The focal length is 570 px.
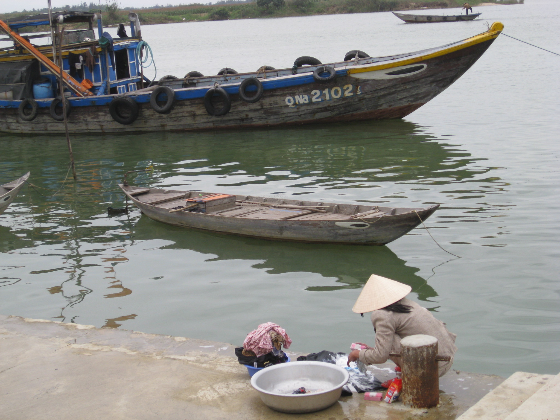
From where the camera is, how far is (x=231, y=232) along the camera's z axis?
24.7 ft

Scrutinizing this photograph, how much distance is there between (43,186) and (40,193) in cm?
67

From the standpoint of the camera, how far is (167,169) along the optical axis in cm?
1209

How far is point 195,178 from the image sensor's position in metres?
11.2

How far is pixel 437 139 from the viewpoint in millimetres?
12969

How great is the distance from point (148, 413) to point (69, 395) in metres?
0.64

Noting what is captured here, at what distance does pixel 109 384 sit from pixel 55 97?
42.6ft

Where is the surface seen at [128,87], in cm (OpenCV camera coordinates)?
(-429, -346, 1617)

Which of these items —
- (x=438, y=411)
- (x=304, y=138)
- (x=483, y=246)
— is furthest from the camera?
(x=304, y=138)

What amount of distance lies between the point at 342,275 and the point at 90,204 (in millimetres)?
5336

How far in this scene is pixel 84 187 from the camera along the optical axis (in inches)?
433

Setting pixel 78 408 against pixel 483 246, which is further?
pixel 483 246

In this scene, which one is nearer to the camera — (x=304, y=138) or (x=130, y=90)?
(x=304, y=138)

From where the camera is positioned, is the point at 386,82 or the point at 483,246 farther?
the point at 386,82

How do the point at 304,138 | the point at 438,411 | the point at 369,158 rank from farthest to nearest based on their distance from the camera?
the point at 304,138
the point at 369,158
the point at 438,411

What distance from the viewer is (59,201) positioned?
10.1m

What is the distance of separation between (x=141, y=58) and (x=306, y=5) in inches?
2249

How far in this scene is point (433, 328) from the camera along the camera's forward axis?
11.6ft

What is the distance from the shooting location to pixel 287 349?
457 cm

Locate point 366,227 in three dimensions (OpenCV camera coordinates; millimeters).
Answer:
(991, 202, 6543)

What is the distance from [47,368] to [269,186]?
254 inches

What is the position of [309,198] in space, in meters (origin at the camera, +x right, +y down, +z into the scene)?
(0.48, -0.18, 9.16)

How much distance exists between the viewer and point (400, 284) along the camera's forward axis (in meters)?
3.56
